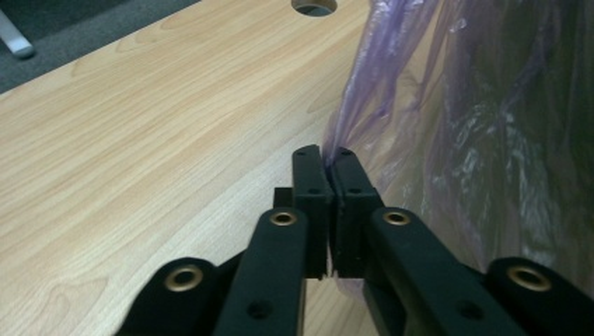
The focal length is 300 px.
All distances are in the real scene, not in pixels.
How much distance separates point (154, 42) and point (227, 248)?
0.692ft

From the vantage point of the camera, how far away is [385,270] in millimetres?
67

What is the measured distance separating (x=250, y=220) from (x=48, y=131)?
0.17m

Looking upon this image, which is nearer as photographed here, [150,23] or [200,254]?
[200,254]

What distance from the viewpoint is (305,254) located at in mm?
64

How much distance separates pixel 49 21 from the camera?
1297mm

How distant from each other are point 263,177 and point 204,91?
0.313 feet

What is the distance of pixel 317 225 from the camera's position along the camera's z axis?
0.280 feet

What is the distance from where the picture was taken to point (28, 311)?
0.16m

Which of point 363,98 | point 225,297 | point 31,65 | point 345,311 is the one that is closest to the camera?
point 225,297

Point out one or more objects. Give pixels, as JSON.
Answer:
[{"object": "bag", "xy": [475, 126]}]

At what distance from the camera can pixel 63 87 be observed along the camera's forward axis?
0.24 meters

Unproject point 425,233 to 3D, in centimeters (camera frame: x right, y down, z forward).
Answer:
(3.0, 1.5, 6.9)

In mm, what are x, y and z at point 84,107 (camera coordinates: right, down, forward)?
(-162, -47, 232)

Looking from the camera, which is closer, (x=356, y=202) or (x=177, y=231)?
(x=356, y=202)

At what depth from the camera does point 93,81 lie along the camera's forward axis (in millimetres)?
247

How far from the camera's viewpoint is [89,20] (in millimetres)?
1319

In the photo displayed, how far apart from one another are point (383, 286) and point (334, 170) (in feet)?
0.14
